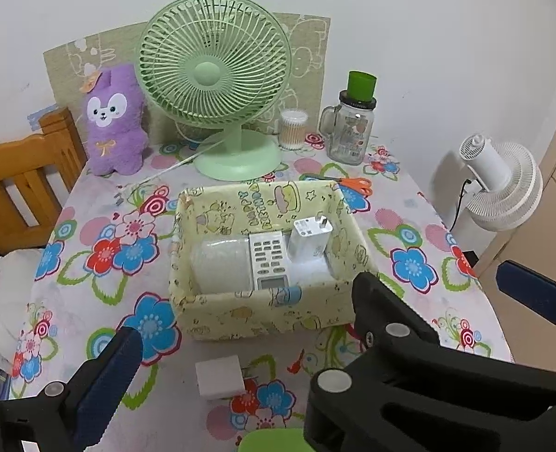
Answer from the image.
Prompt: Has the white remote located at (268, 259) got more than 74cm of space between it and the camera?
(a) Yes
(b) No
Response: (b) No

Prompt: I'm trying to figure out how much farther back the purple plush located at (115, 119) is than the green desk fan located at (215, 82). Any idea?
(a) 5.1cm
(b) 2.4cm
(c) 10.9cm
(d) 23.3cm
Response: (c) 10.9cm

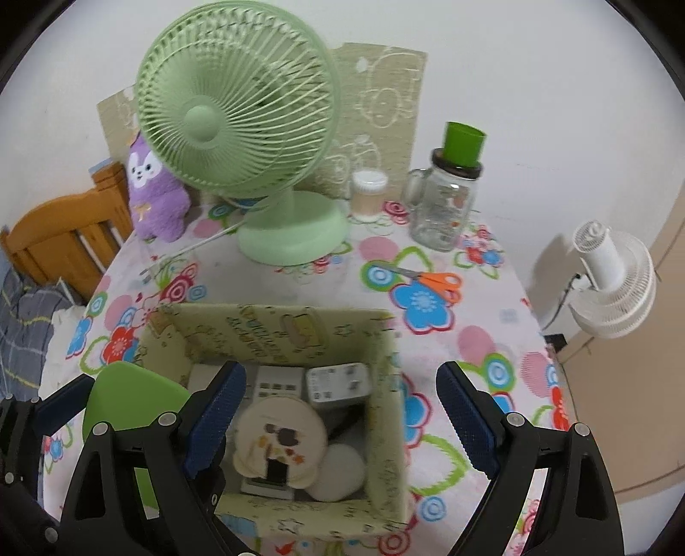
Prompt: Has the storage box located at (385, 410) got more than 20cm of space between it and the camera?
(a) Yes
(b) No
Response: (b) No

Prompt: I'm trying to figure out how much farther back the surface at (383, 301) is than the surface at (199, 430). Any idea?
(a) 15.6cm
(b) 24.9cm
Response: (b) 24.9cm

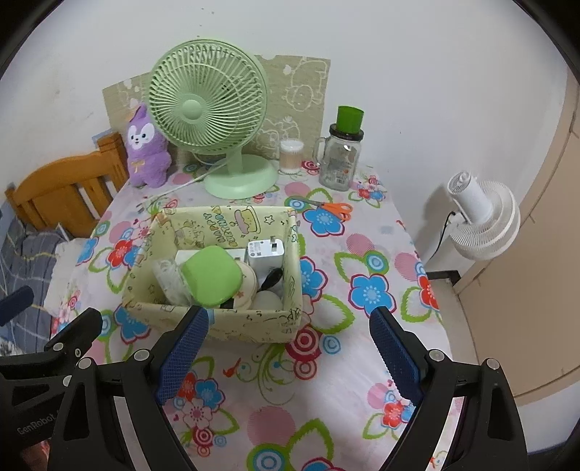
Prompt: Has the box located at (218, 319) got more than 50cm of space between it and the camera?
(a) No
(b) Yes
Response: (a) No

Prompt: I'm trying to figure out how much farther back the surface at (462, 159) is than the surface at (281, 253). Any idea?
(a) 25.8cm
(b) 13.6cm
Response: (a) 25.8cm

